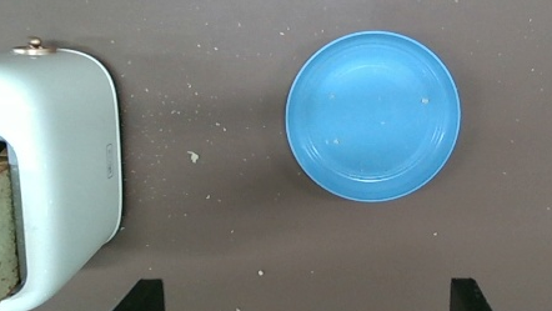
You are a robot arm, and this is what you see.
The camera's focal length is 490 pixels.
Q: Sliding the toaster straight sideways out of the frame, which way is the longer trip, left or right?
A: right
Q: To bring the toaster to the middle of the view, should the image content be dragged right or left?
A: right
